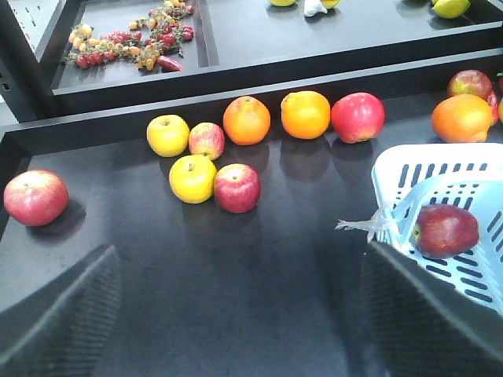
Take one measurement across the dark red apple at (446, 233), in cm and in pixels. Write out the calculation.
True size ≈ 7.1 cm
Edge pixels: (446, 204), (446, 258)
Size in pixels = 258 - 204 = 54 px
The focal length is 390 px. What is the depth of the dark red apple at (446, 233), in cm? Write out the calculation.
Distance from the camera = focal length · true size / size in pixels = 390 · 7.1 / 54 = 51.3 cm
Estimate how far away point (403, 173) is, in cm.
54.3
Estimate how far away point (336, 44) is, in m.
1.00
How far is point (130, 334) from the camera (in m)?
0.51
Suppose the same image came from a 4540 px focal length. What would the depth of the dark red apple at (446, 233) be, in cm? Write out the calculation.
Distance from the camera = focal length · true size / size in pixels = 4540 · 7.1 / 54 = 596.9 cm
